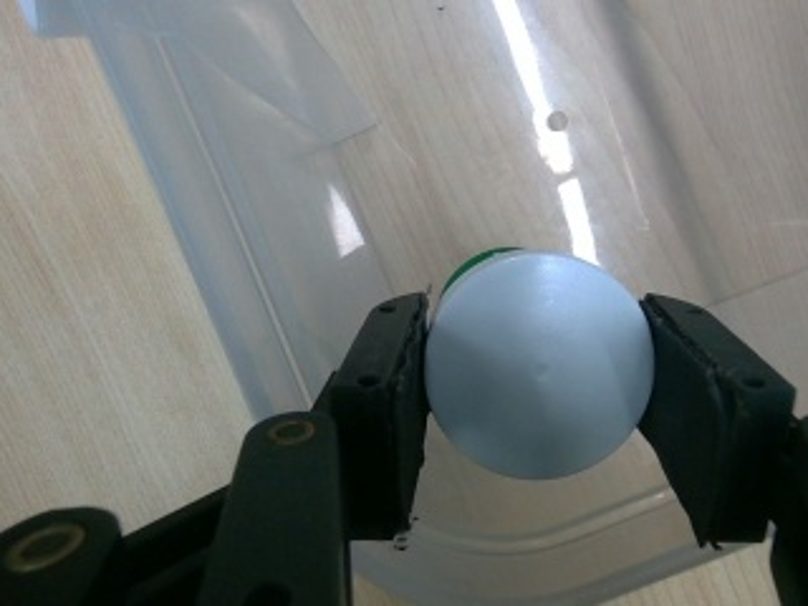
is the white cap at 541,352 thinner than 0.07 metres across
yes
